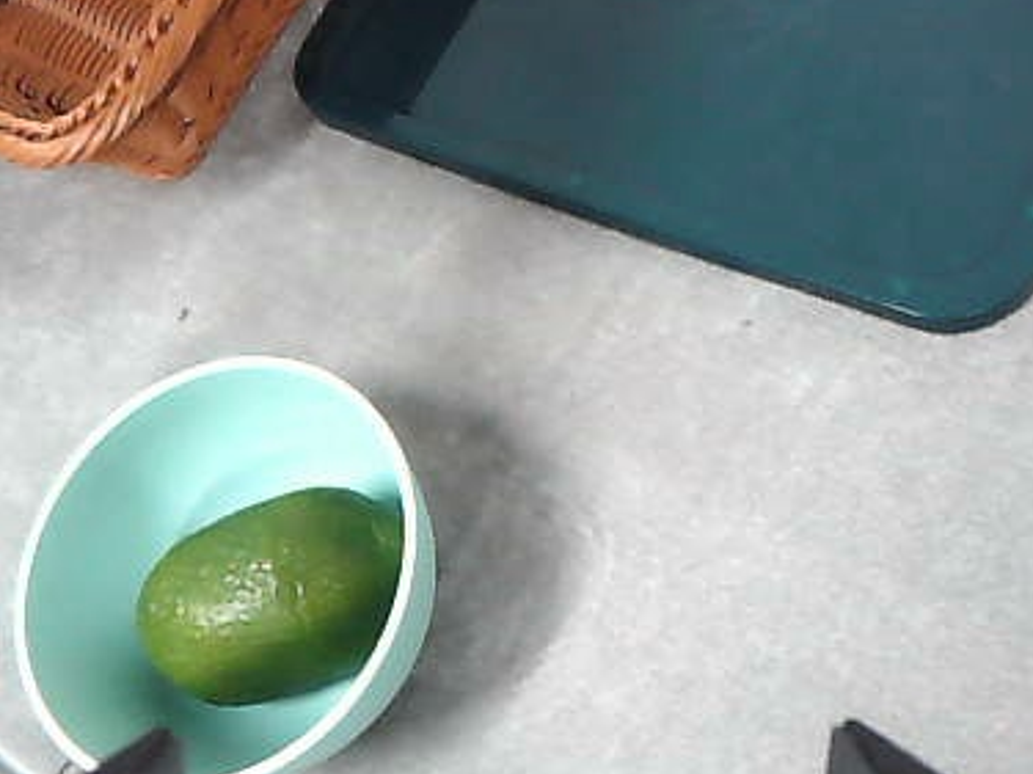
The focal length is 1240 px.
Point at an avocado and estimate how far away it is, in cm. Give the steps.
Pixel: (268, 596)
Endpoints: (249, 507), (306, 692)
Span in pixels = √((306 − 249)² + (692 − 507)²) = 194 px
Actual span ≈ 5.2 cm
Distance = focal length × actual span / span in pixels = 1240 × 5.2 / 194 = 33.2 cm
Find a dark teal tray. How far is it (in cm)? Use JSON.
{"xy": [786, 34], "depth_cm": 38.8}
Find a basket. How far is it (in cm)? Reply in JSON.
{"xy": [72, 4], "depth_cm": 50.1}
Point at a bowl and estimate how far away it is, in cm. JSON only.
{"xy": [194, 453], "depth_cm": 37.4}
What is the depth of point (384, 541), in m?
0.333
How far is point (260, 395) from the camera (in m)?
0.358
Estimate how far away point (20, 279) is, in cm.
46.6
